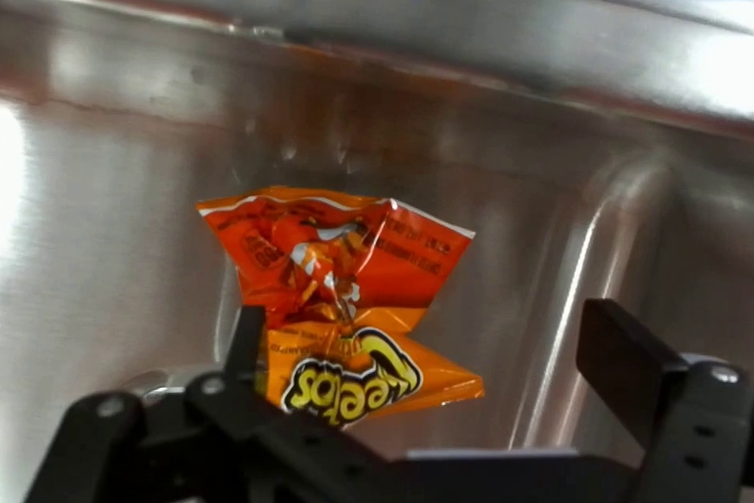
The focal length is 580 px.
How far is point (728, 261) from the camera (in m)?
0.209
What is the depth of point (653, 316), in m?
0.241
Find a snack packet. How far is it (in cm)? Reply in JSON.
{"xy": [345, 259], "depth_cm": 23.2}
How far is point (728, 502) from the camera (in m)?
0.076
